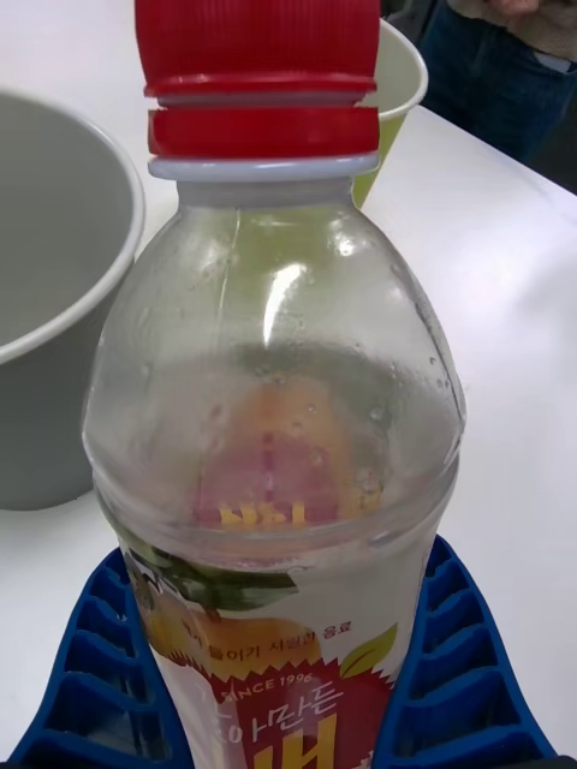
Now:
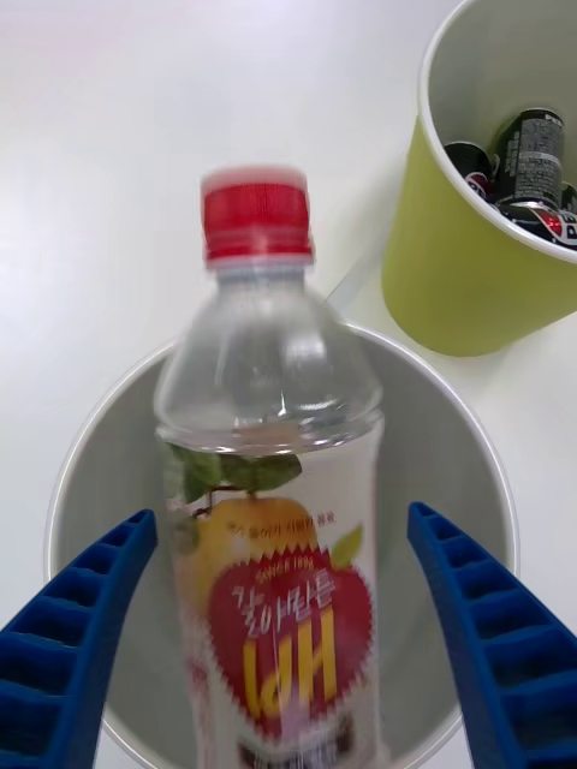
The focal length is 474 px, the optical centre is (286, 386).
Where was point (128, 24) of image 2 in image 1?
[27, 55]
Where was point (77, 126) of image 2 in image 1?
out of view
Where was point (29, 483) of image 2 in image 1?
out of view
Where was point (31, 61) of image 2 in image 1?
out of view
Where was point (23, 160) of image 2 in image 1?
out of view
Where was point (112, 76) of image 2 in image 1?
out of view
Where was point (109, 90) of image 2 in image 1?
out of view
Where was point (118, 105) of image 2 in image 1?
out of view
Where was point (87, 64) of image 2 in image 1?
out of view
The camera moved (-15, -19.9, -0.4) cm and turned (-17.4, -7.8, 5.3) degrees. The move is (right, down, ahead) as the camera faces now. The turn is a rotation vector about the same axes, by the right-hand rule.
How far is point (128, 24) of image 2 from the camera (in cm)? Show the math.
In image 1: (27, 55)
Lens distortion: small
Corrected for the turn = (27, 55) rotated by (17.4, 7.8, -5.3) degrees = (-1, -150)
Shift in y = -150 - 24 = -174 px
Pixels from centre = -150 - 386 = -536 px
Depth = (focal length * move down - pixels from centre * move ahead) / shift = (474 * (-19.9) - (-536) * (-0.4)) / (-174) = (-9432.6 - 214.4) / (-174) = -9647 / (-174) = 55.4 cm
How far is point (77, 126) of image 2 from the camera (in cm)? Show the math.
In image 1: out of view, so can't triangulate
Depth by eye: about 50.8 cm
